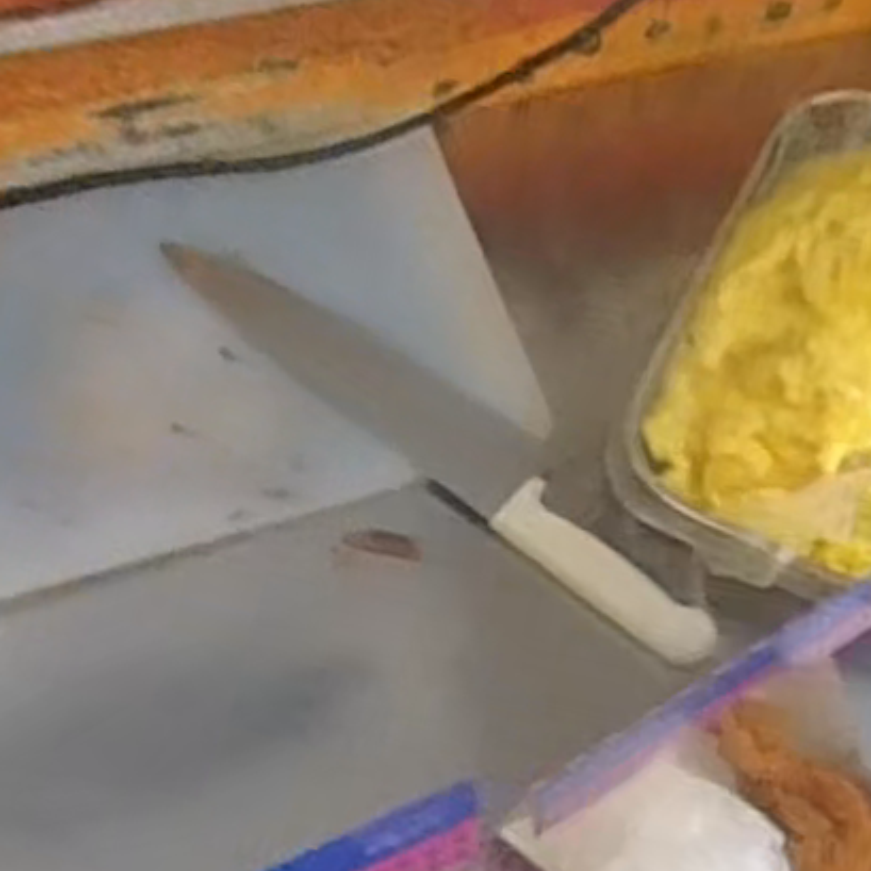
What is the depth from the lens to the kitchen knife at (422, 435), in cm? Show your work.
Opposite edges: (174, 242), (710, 652)
Physical size parallel to the image plane ≈ 35.3 cm
Apparent size = √((710 − 174)² + (652 − 242)²) = 675 px
Focal length ≈ 1430 px
Depth = focal length × physical size ÷ apparent size = 1430 × 35.3 ÷ 675 = 74.8 cm
